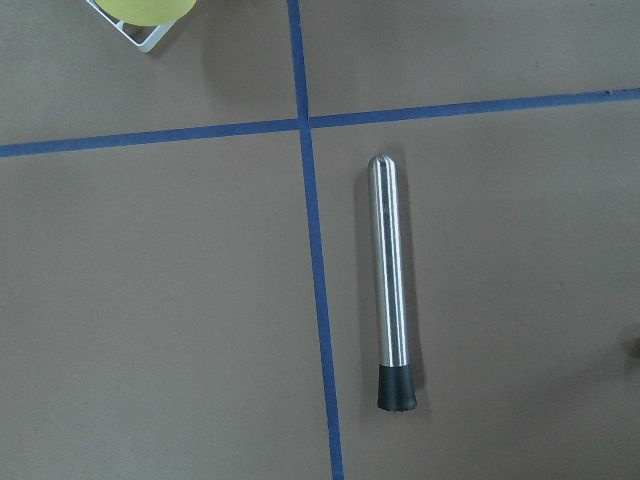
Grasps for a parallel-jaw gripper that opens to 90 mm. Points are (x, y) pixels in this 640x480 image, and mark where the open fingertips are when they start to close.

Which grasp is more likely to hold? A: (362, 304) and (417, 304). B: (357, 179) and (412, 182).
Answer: A

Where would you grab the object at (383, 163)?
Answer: [[360, 281], [415, 278]]

